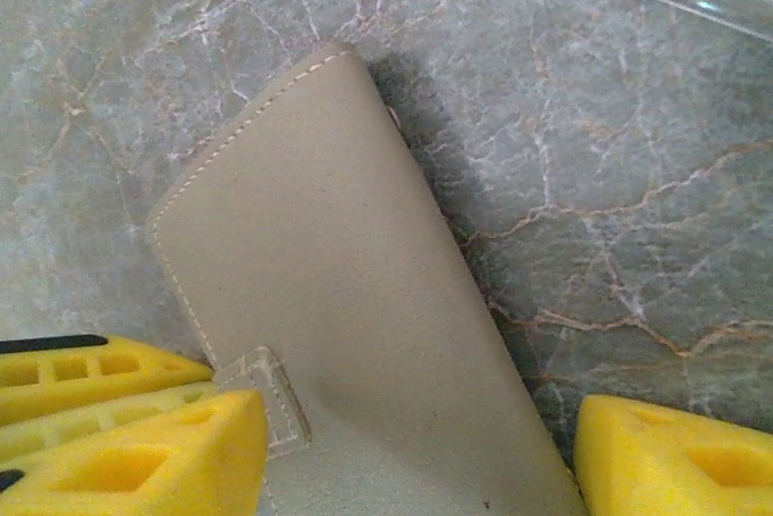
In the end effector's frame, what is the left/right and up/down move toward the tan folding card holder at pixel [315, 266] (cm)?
Shift 2.0 centimetres left and 2.2 centimetres up.
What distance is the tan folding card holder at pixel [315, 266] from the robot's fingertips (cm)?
3.3 centimetres away.
